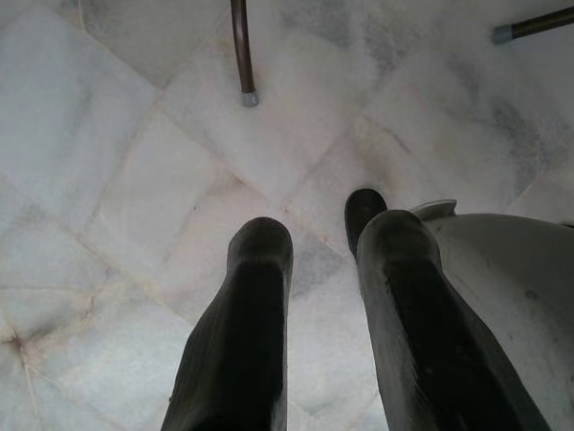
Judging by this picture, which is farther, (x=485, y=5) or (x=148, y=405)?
(x=148, y=405)

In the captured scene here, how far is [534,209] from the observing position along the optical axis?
1.898 feet

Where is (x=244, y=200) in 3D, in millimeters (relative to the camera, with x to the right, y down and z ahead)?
(-66, -23, 612)

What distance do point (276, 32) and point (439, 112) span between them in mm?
276

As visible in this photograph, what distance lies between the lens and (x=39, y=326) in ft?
2.156

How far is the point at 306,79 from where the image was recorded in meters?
0.596

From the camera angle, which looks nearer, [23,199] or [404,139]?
[404,139]

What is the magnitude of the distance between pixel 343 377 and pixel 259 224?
0.588m

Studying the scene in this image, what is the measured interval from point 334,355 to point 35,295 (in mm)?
501

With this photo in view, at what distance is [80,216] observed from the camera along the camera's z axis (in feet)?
2.097

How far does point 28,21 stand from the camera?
0.631 meters

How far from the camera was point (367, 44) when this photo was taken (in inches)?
23.10

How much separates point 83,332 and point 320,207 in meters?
0.442

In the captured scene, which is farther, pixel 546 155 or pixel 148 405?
pixel 148 405

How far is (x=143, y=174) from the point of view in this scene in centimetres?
62.5

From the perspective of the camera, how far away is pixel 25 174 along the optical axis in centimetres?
64.3

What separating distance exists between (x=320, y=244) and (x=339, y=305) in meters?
0.100

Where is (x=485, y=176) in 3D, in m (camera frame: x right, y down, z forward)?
(0.300, -0.059, 0.581)

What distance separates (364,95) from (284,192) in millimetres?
190

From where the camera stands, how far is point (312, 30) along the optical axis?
0.596m

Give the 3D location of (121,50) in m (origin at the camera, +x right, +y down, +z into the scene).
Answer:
(-0.257, -0.258, 0.617)
